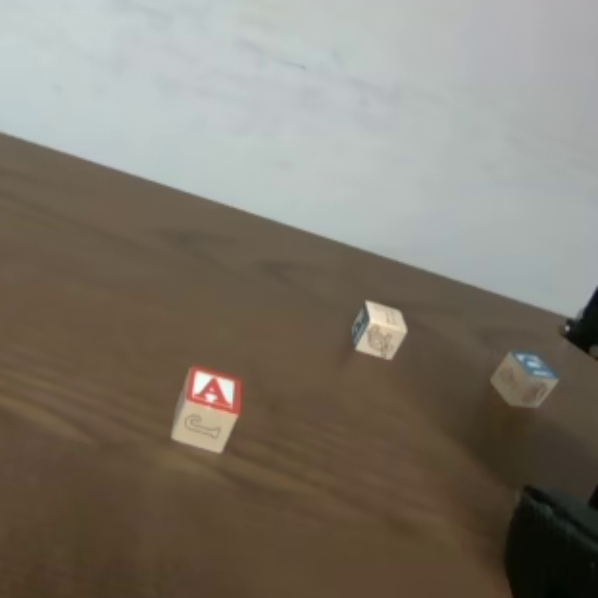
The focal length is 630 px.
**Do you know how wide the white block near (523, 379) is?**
My estimate is 4.1 centimetres.

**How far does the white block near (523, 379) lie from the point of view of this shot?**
Around 46.4 centimetres.

